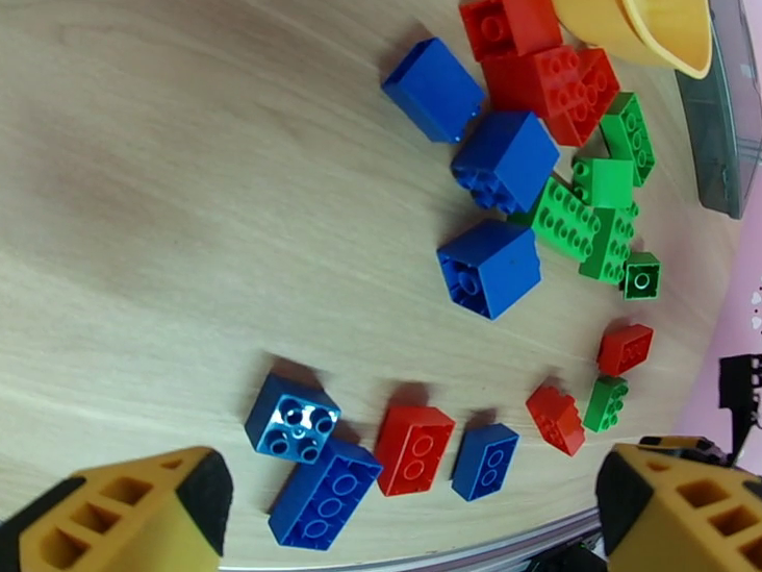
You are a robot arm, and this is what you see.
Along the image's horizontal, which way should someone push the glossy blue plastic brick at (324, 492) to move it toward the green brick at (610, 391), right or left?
right

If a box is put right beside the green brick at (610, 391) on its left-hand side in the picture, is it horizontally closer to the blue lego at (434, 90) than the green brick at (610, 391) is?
yes

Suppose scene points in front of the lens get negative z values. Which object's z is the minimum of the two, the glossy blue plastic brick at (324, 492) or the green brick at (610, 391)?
the green brick

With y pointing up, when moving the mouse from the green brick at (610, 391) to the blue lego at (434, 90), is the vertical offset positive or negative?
positive

